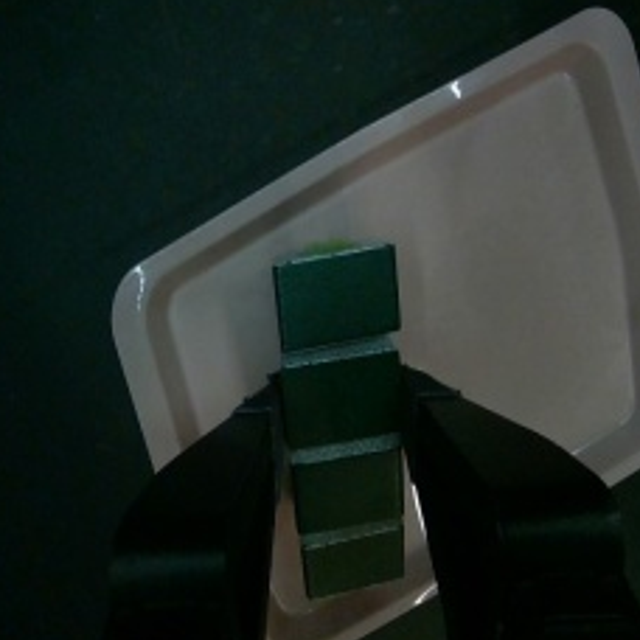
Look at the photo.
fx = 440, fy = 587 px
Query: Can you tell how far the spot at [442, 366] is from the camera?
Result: 7.2 inches
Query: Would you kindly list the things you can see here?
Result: I can see a pale tray on a dark surface, a green blocky object with four segments, and two black gripper fingers.
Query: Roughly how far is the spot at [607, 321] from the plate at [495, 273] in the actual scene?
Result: 2.1 inches
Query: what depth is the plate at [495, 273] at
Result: 7.1 inches
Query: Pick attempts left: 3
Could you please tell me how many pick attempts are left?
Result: 3 pick attempts
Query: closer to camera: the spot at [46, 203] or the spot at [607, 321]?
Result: the spot at [46, 203]
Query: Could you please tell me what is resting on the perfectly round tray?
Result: The tray isn't round; it has straight sides and rounded corners.
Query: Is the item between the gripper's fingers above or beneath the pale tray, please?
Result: Above
